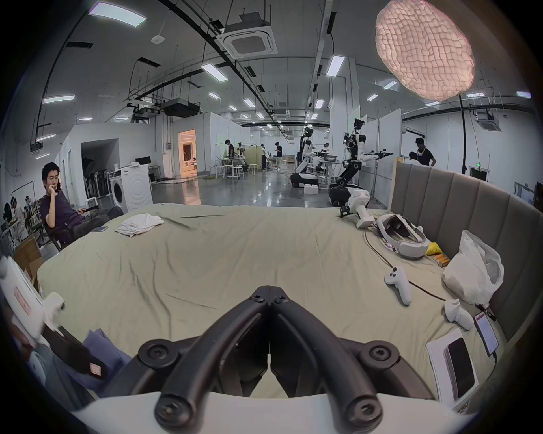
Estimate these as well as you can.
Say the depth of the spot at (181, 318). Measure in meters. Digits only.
0.269
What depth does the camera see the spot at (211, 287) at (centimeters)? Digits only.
36.8
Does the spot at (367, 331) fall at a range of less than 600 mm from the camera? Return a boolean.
True
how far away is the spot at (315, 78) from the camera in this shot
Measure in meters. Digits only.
4.472
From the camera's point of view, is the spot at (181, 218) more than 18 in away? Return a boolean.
True
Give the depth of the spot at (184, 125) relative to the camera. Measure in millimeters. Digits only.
5761
